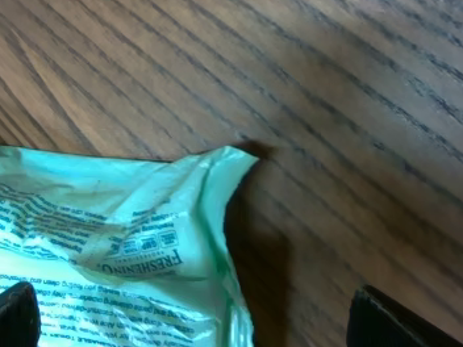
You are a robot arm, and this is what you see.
How far past the fingertips, in the pointing direction, is the green snack packet? -> 1.1 inches in the pointing direction.
Horizontal and vertical move so the jaws point at the green snack packet? -> I'd say 1.0 inches to the left and 0.1 inches up.
